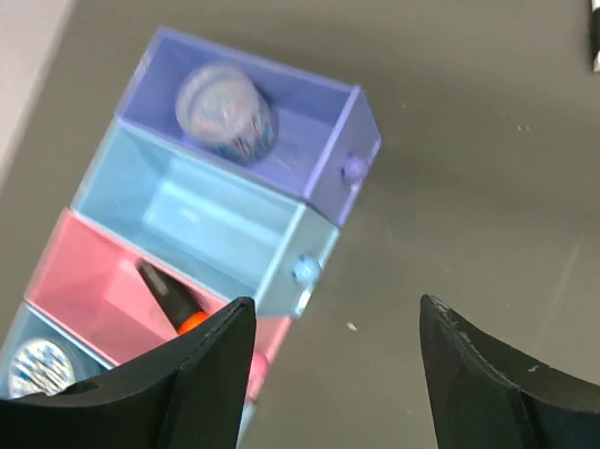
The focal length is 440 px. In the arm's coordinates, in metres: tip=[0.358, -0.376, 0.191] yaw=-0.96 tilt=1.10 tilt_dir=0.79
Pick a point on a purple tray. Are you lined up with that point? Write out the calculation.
Purple tray: at (305, 115)
Going straight down, the gripper lands at: (414, 323)
Error right in the image ≈ -0.077 m
Error up in the image ≈ 0.161 m
Image right, in the arm's axes = (cos(yaw), sin(yaw)) = (cos(-0.96), sin(-0.96)) = (0.574, -0.819)
Image up, in the arm's axes = (-sin(yaw), cos(yaw)) = (0.819, 0.574)
Move = error right × image right + error up × image up = -0.077 × (0.574, -0.819) + 0.161 × (0.819, 0.574) = (0.088, 0.155) m
Target = tip + move = (0.358, -0.376) + (0.088, 0.155) = (0.446, -0.221) m
Length of the move = √(0.088² + 0.155²) = 0.178 m
Lined up (within 0.02 m)? 0.178 ≥ 0.02, so no
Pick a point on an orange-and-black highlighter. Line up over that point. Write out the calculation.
Orange-and-black highlighter: at (162, 293)
Going straight down, the gripper lands at: (414, 323)
Error right in the image ≈ -0.192 m
Error up in the image ≈ 0.024 m
Image right, in the arm's axes = (cos(yaw), sin(yaw)) = (cos(-0.96), sin(-0.96)) = (0.574, -0.819)
Image up, in the arm's axes = (-sin(yaw), cos(yaw)) = (0.819, 0.574)
Move = error right × image right + error up × image up = -0.192 × (0.574, -0.819) + 0.024 × (0.819, 0.574) = (-0.091, 0.171) m
Target = tip + move = (0.358, -0.376) + (-0.091, 0.171) = (0.267, -0.205) m
Length of the move = √((-0.091)² + 0.171²) = 0.194 m
Already lined up (within 0.02 m)? 0.194 ≥ 0.02, so no
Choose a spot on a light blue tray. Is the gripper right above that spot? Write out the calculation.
Light blue tray: at (182, 212)
Going straight down, the gripper lands at: (414, 323)
Error right in the image ≈ -0.189 m
Error up in the image ≈ 0.093 m
Image right, in the arm's axes = (cos(yaw), sin(yaw)) = (cos(-0.96), sin(-0.96)) = (0.574, -0.819)
Image up, in the arm's axes = (-sin(yaw), cos(yaw)) = (0.819, 0.574)
Move = error right × image right + error up × image up = -0.189 × (0.574, -0.819) + 0.093 × (0.819, 0.574) = (-0.032, 0.208) m
Target = tip + move = (0.358, -0.376) + (-0.032, 0.208) = (0.326, -0.168) m
Length of the move = √((-0.032)² + 0.208²) = 0.210 m
Lined up (within 0.02 m)? 0.210 ≥ 0.02, so no
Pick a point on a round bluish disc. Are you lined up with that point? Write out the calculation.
Round bluish disc: at (37, 368)
Going straight down, the gripper lands at: (414, 323)
Error right in the image ≈ -0.248 m
Error up in the image ≈ -0.032 m
Image right, in the arm's axes = (cos(yaw), sin(yaw)) = (cos(-0.96), sin(-0.96)) = (0.574, -0.819)
Image up, in the arm's axes = (-sin(yaw), cos(yaw)) = (0.819, 0.574)
Move = error right × image right + error up × image up = -0.248 × (0.574, -0.819) + (-0.032) × (0.819, 0.574) = (-0.169, 0.185) m
Target = tip + move = (0.358, -0.376) + (-0.169, 0.185) = (0.189, -0.191) m
Length of the move = √((-0.169)² + 0.185²) = 0.251 m
Lined up (within 0.02 m)? 0.251 ≥ 0.02, so no
